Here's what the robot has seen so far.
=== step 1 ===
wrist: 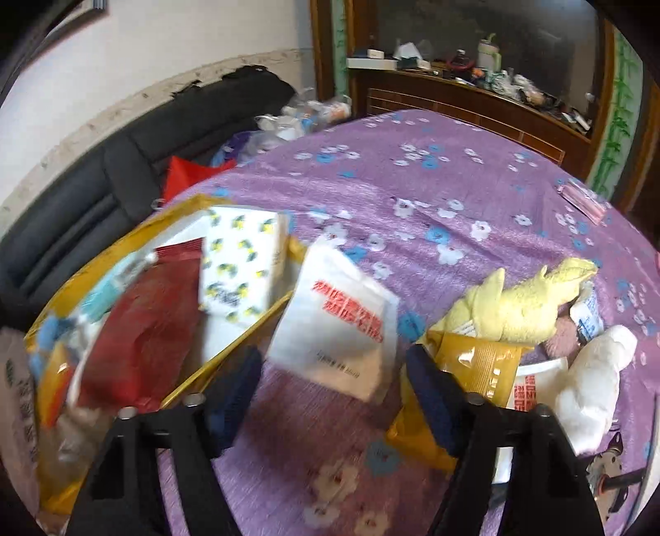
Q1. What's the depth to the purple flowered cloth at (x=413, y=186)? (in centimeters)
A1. 34 cm

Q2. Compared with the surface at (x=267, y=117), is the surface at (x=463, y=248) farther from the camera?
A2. No

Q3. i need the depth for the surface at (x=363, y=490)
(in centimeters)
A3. 12 cm

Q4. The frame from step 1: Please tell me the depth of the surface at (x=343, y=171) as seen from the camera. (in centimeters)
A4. 37 cm

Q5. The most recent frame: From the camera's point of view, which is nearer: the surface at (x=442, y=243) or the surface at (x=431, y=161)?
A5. The surface at (x=442, y=243)

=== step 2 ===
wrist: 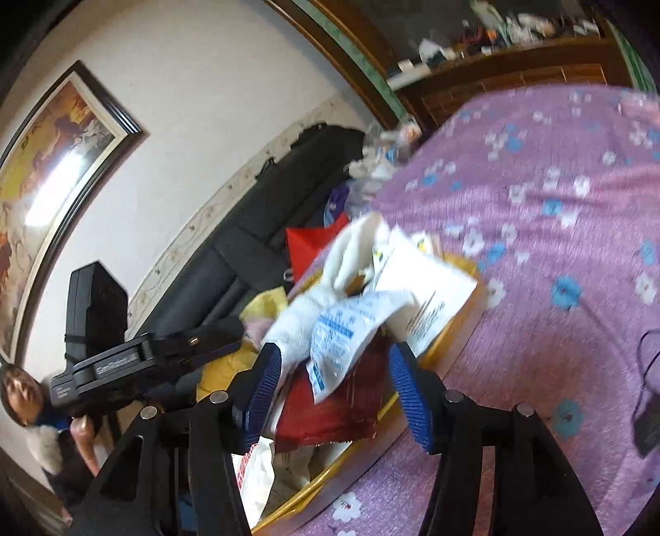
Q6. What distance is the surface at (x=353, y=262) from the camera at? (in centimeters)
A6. 18 cm

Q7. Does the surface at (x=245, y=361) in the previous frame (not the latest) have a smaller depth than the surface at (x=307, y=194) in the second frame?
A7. Yes

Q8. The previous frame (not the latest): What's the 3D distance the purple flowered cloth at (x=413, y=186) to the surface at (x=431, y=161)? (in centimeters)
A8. 11 cm

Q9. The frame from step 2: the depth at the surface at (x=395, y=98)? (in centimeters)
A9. 106 cm

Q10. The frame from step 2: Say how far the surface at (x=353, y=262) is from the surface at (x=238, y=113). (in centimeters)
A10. 141 cm

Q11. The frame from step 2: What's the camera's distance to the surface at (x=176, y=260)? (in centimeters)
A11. 112 cm

